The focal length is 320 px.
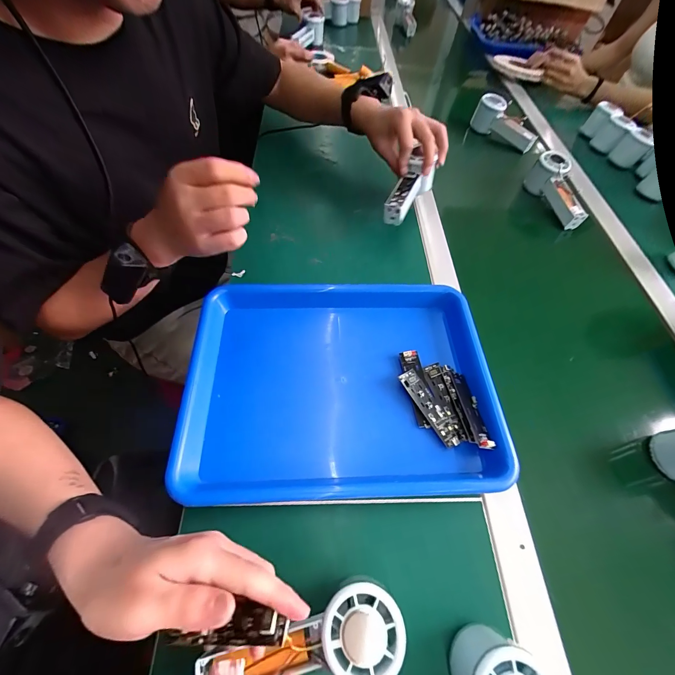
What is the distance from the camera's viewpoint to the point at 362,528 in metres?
0.32

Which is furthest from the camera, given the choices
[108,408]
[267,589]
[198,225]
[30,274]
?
[108,408]

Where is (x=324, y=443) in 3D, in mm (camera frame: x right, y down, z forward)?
(-14, 115, 348)

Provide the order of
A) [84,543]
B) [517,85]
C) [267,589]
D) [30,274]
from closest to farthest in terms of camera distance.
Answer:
[267,589], [84,543], [30,274], [517,85]

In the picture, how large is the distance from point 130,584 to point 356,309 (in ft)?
1.12

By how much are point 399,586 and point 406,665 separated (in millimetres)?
52

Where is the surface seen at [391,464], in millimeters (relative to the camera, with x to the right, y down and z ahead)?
(57, 133, 337)

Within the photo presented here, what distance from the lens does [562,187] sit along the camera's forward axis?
23.26 inches

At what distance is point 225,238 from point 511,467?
0.36 metres

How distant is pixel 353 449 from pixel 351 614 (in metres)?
0.14

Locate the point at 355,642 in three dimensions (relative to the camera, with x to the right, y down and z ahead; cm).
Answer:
(1.3, 21.3, 22.4)

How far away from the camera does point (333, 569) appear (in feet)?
0.98

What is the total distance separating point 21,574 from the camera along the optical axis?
224mm

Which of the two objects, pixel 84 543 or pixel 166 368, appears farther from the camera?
pixel 166 368

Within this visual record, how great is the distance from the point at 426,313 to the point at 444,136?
29.6 centimetres

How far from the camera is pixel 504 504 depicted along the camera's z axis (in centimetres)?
32.7

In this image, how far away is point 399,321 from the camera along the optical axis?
0.45m

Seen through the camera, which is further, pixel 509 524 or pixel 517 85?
pixel 517 85

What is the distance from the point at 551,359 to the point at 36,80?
123.4cm

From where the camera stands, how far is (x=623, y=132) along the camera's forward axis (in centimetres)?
71.4

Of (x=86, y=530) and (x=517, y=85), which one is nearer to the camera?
(x=86, y=530)

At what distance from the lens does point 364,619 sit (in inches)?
9.06

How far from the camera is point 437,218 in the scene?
65.3cm
